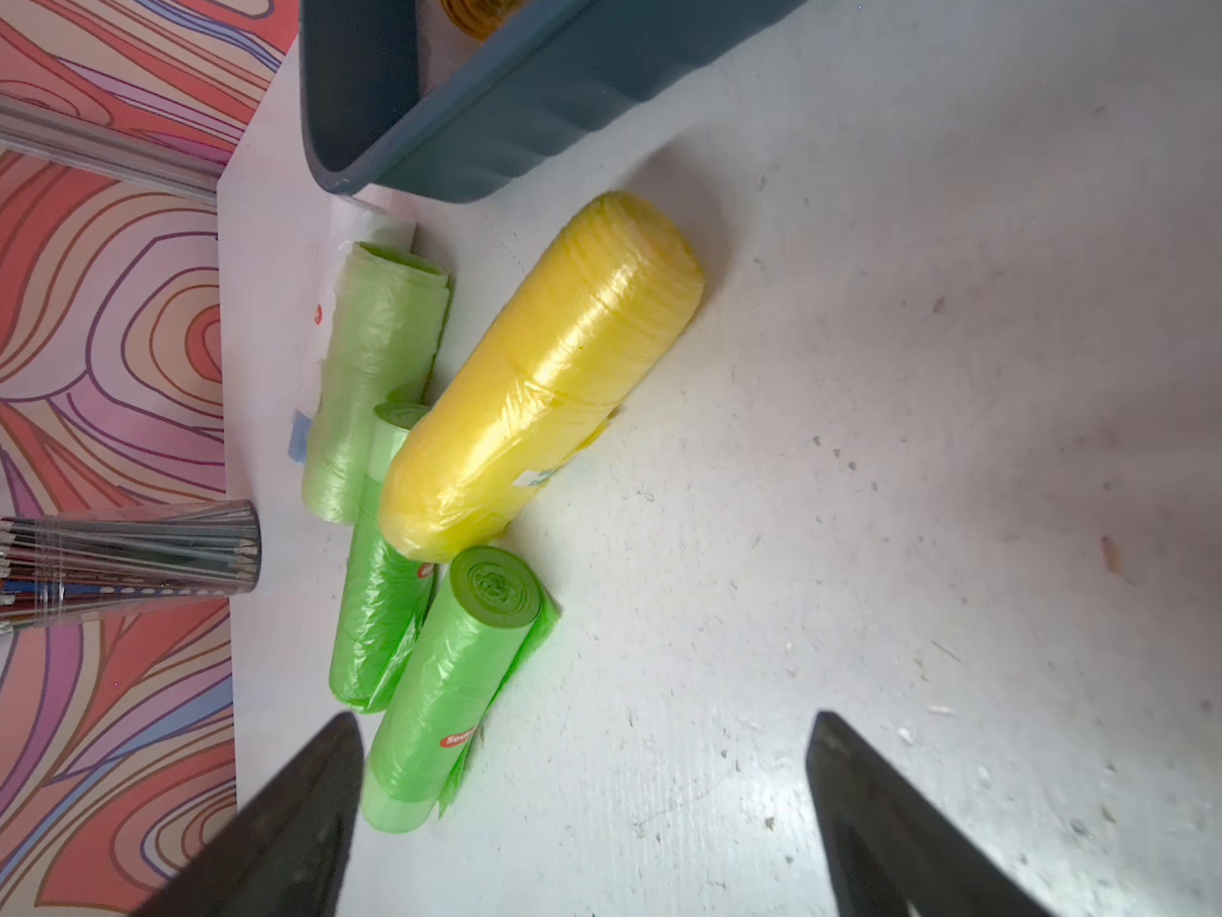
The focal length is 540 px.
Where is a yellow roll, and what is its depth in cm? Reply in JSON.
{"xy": [606, 299], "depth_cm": 16.3}
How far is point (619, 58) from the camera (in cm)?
15.6
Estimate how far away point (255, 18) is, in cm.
47.9
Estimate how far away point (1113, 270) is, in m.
0.114
